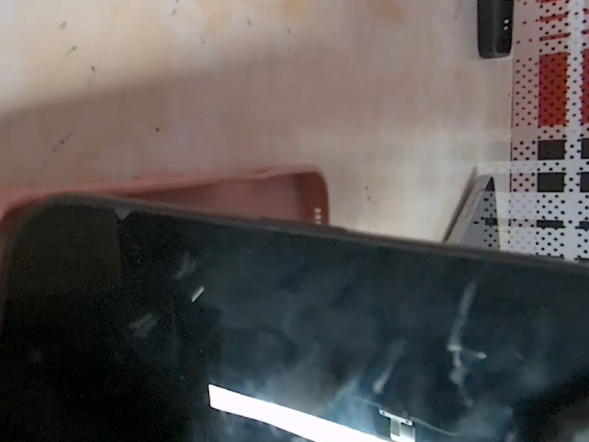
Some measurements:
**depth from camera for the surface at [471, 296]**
12.1 cm.

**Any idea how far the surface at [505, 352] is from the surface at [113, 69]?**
10.0 cm.

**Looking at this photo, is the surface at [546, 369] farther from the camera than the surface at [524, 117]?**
No.

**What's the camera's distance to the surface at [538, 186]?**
65.5 cm.

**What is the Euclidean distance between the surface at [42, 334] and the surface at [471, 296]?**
8.4 cm.

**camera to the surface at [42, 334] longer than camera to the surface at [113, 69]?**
No.

